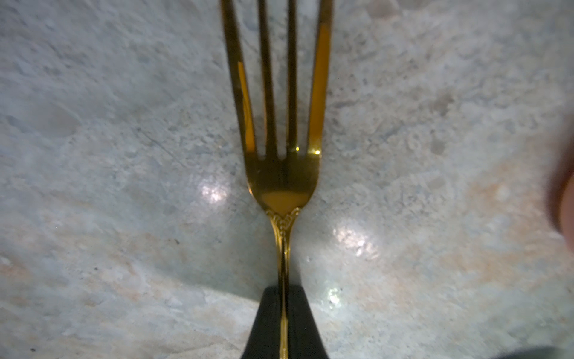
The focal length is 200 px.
Could you estimate how far the gold fork near (282, 173) is from the camera (centimetres)? Just the number.
Answer:
7.1
Work out how far the spot at pixel (443, 158) is from the camera's viewpoint. Use centimetres. Just the number.
Answer:
7.0
What is the direct line distance between the gold fork near (282, 173) and the spot at pixel (270, 89) (centimetres)? Just the number.
Answer:
2.6
